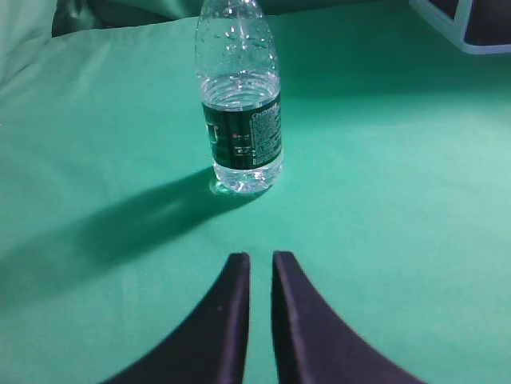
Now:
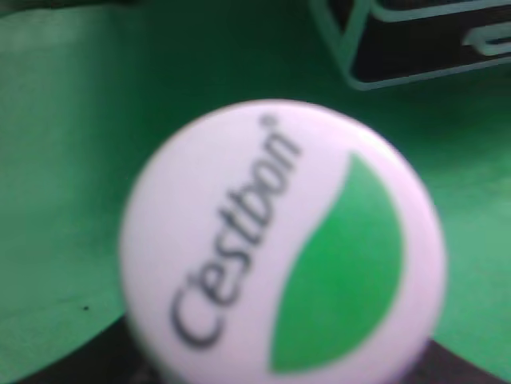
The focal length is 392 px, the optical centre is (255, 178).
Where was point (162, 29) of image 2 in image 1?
[298, 22]
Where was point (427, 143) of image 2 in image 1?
out of view
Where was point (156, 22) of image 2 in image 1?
[293, 19]
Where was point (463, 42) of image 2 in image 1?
out of view
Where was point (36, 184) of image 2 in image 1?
[192, 90]
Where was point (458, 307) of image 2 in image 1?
out of view
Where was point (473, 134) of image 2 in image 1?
out of view
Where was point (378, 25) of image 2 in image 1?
out of view
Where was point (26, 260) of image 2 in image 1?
[180, 126]
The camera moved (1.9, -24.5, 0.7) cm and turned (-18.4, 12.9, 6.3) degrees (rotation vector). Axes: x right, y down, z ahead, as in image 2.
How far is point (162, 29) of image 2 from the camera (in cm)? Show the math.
Match in image 1: (298, 22)
Lens distortion: small
With the camera's turn undone = (298, 22) rotated by (18.4, -12.9, -6.3) degrees = (179, -154)
Parallax in y = -154 - 29 = -183 px
Pixels from centre = -154 - 178 = -332 px
Depth = (focal length · move down - pixels from centre · move ahead) / parallax = (392 · (-24.5) - (-332) · 0.7) / (-183) = (-9604 - (-232.4)) / (-183) = -9371.6 / (-183) = 51.2 cm
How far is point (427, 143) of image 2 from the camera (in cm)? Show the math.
Match in image 1: out of view, so can't triangulate
Estimated depth ≈ 43.3 cm
